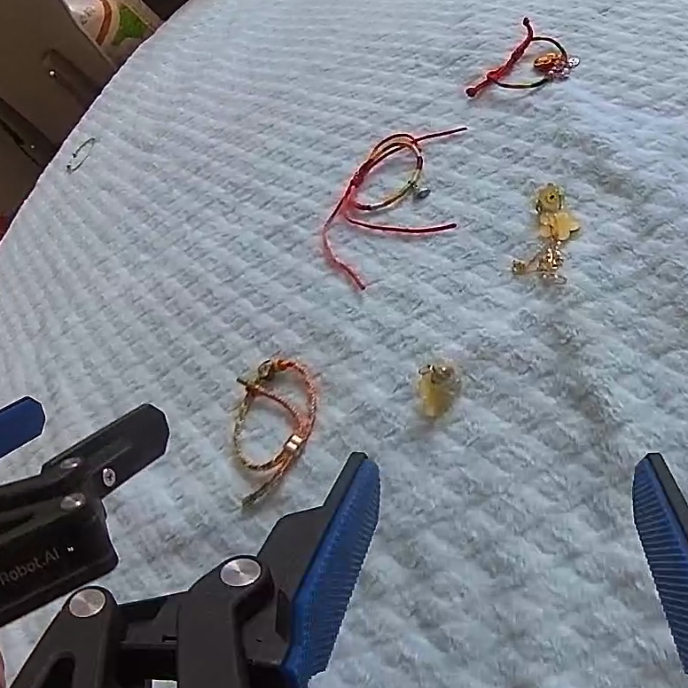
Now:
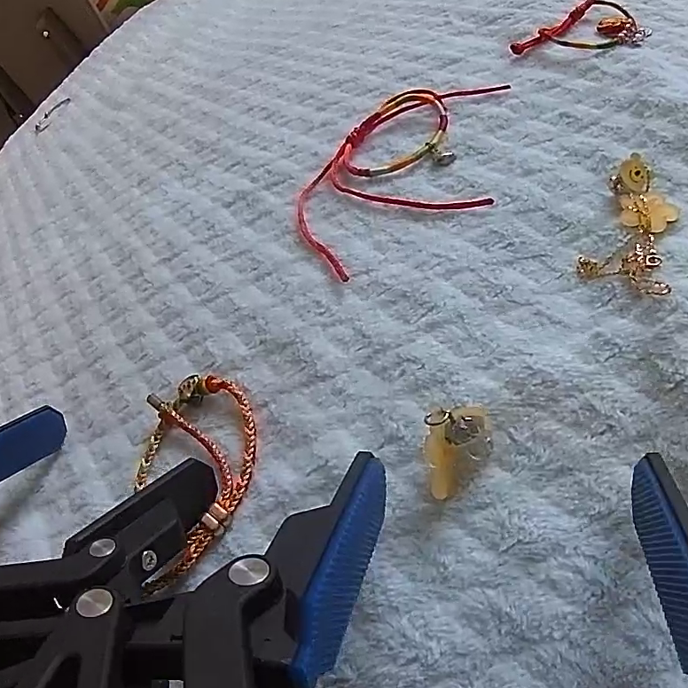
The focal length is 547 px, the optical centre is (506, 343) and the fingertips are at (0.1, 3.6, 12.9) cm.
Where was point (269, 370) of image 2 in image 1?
[319, 351]
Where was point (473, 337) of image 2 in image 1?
[447, 319]
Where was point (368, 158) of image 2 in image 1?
[368, 195]
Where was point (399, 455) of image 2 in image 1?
[406, 394]
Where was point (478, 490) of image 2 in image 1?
[454, 411]
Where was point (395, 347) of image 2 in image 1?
[399, 330]
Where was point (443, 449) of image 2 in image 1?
[431, 388]
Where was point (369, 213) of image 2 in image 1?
[373, 238]
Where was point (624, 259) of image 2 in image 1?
[540, 260]
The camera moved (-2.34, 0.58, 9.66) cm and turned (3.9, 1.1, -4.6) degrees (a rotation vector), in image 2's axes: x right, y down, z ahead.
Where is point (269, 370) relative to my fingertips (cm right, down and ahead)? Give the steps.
Same point in image 1: (319, 351)
Lens distortion: too large to triangulate
Depth ≈ 16.5 cm
Right of the camera ≈ -7.7 cm
Down from the camera ≈ 0.9 cm
From the fingertips = (right, down, depth) - fingertips = (-7.7, 0.9, 16.5) - (0.1, 3.6, 12.9) = (-7.8, -2.7, 3.6) cm
Would closing now pinch that exact spot? no
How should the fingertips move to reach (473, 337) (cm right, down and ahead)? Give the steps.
Same point in image 1: (447, 319)
Lens distortion: small
Corrected for the turn = (447, 319) rotated by (-3.9, -1.1, 4.6) degrees = (437, 351)
Shift in x = 437 - 473 = -36 px
Pixels from centre = 437 - 506 = -69 px
Depth = (focal length · move right - pixels from centre · move ahead) / shift = (547 · (-2.34) - (-69) · 9.66) / (-36) = (-1279.98 - (-666.54)) / (-36) = -613.44 / (-36) = 17.0 cm
Right of the camera = (x - centre x) · depth / focal length = (473 - 506) · 17.0 / 547 = -1.0 cm
Down from the camera = (y - centre y) · depth / focal length = (337 - 343) · 17.0 / 547 = -0.2 cm
From the fingertips = (right, down, depth) - fingertips = (-1.0, -0.2, 17.0) - (0.1, 3.6, 12.9) = (-1.1, -3.8, 4.1) cm
Would closing now pinch that exact spot? no
